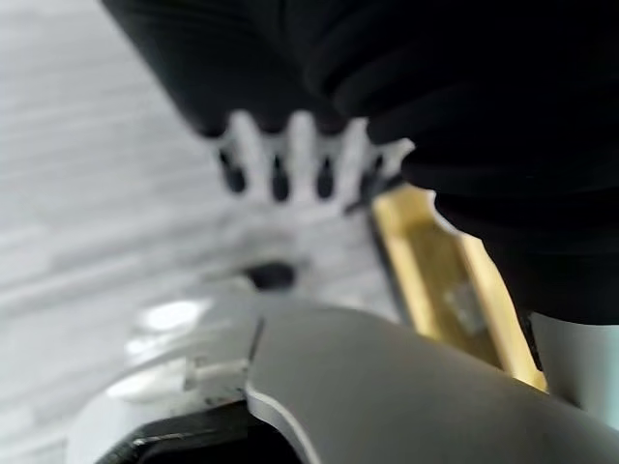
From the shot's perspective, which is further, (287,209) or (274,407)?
(287,209)

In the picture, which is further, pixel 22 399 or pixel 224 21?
pixel 22 399

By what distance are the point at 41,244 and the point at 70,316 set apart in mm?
126

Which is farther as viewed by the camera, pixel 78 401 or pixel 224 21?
pixel 78 401

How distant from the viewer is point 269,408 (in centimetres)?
9.3

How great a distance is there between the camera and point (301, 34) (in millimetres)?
69

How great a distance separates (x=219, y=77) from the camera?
0.286 ft

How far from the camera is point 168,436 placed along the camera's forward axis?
10.2 cm

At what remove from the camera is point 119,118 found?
53.6 cm

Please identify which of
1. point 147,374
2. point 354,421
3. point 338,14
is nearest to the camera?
point 338,14

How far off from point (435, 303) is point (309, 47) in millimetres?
505

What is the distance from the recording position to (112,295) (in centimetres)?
49.3

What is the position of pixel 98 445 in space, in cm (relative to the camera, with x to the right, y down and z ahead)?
(-8.4, 7.5, 11.6)

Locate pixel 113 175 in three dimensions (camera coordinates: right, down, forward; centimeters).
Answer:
(-34.7, -12.7, 52.1)

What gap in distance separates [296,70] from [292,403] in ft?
0.315

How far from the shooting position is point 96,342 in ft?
1.566

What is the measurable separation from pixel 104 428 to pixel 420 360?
0.403 feet

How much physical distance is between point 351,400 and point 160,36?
11.0 cm

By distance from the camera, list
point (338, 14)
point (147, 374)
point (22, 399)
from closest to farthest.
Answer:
point (338, 14)
point (147, 374)
point (22, 399)

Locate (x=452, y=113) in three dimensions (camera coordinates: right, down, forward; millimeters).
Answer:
(29, -29, 64)

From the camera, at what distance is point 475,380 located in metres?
0.098

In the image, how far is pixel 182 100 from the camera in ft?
0.312

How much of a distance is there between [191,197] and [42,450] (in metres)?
0.442
